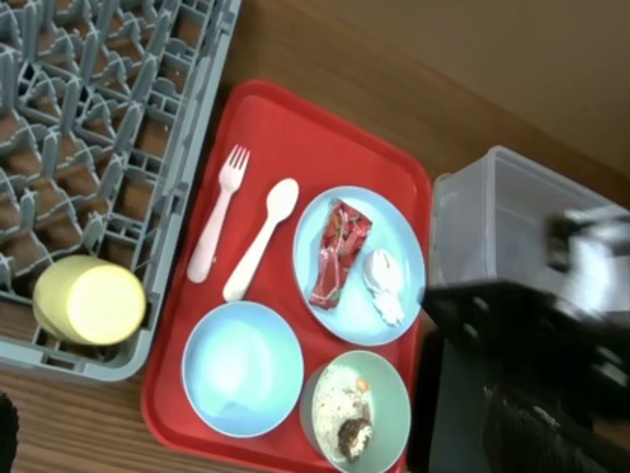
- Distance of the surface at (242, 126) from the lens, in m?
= 0.553
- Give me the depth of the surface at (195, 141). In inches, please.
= 16.0
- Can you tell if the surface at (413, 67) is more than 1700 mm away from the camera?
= No.
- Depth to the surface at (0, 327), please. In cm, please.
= 37.5
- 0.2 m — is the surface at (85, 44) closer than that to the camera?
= No.
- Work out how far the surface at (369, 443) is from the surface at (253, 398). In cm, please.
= 13.6
